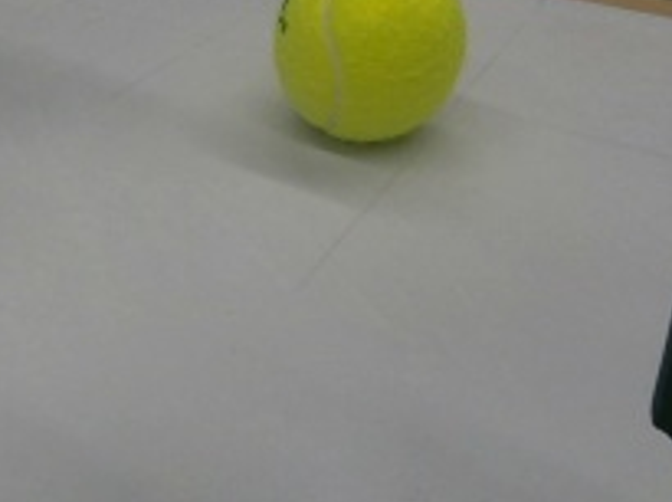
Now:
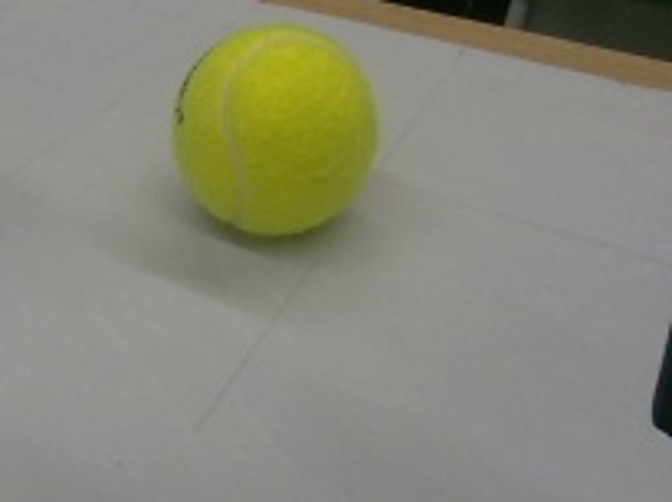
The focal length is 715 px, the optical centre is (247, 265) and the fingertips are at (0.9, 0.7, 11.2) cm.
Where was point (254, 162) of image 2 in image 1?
[352, 62]
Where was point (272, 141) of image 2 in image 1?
[370, 42]
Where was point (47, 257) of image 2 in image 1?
[155, 156]
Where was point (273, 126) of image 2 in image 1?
[371, 27]
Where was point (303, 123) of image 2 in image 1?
[398, 25]
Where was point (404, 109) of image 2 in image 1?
[486, 46]
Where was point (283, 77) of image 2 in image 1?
out of view
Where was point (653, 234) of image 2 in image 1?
out of view
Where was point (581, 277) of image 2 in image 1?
[665, 187]
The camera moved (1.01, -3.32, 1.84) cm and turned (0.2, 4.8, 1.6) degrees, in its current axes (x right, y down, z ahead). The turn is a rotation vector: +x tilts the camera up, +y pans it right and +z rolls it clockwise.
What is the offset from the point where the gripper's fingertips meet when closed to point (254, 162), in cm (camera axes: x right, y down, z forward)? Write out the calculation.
Match in image 1: (352, 62)
Lens distortion: small
Without the rotation = (352, 62) rotated by (-0.2, -4.8, -1.6) degrees = (286, 64)
Shift in y = 64 − 162 = -98 px
Pixels from centre = 64 − 265 = -201 px
Depth = (focal length × move down − pixels from centre × move ahead) / shift = (715 × (-3.32) − (-201) × 1.84) / (-98) = (-2373.8 − (-369.84)) / (-98) = -2003.96 / (-98) = 20.4 cm
Right of the camera = (x − centre x) × depth / focal length = (254 − 247) × 20.4 / 715 = 0.2 cm
Down from the camera = (y − centre y) × depth / focal length = (162 − 265) × 20.4 / 715 = -2.9 cm
From the fingertips = (right, down, depth) − fingertips = (0.2, -2.9, 20.4) − (0.9, 0.7, 11.2) = (-0.7, -3.6, 9.2) cm
Between the fingers? no
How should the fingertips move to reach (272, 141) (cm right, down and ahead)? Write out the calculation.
Match in image 1: (370, 42)
Lens distortion: small
Without the rotation = (370, 42) rotated by (-0.2, -4.8, -1.6) degrees = (303, 45)
Shift in y = 45 − 141 = -96 px
Pixels from centre = 45 − 265 = -220 px
Depth = (focal length × move down − pixels from centre × move ahead) / shift = (715 × (-3.32) − (-220) × 1.84) / (-96) = (-2373.8 − (-404.8)) / (-96) = -1969 / (-96) = 20.5 cm
Right of the camera = (x − centre x) × depth / focal length = (272 − 247) × 20.5 / 715 = 0.7 cm
Down from the camera = (y − centre y) × depth / focal length = (141 − 265) × 20.5 / 715 = -3.6 cm
From the fingertips = (right, down, depth) − fingertips = (0.7, -3.6, 20.5) − (0.9, 0.7, 11.2) = (-0.2, -4.3, 9.3) cm
Between the fingers? no
